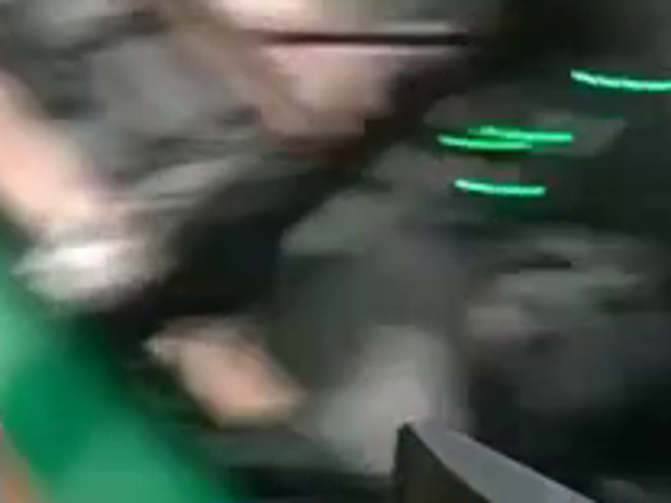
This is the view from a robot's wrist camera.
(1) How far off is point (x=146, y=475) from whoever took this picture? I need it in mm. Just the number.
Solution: 696
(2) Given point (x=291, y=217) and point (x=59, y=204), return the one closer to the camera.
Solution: point (x=291, y=217)
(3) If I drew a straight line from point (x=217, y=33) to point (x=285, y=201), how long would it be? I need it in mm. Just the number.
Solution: 1074
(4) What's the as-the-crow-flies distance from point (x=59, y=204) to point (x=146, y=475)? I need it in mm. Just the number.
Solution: 258
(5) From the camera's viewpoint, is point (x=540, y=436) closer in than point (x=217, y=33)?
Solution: Yes.
